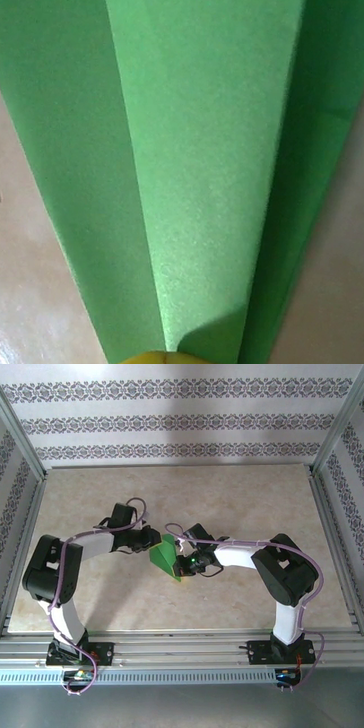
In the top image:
Prompt: Is point (x=60, y=358) nearer to the camera than the folded layers at (x=207, y=137), or the other way round?
Response: The folded layers at (x=207, y=137).

Prompt: What distance separates point (x=261, y=107) from the folded layers at (x=207, y=137), in m?
Response: 0.01 m.

Prompt: What's the depth to point (x=59, y=264), in m?
Response: 0.11 m.

Prompt: Range to point (x=176, y=301), in m?
Response: 0.09 m.

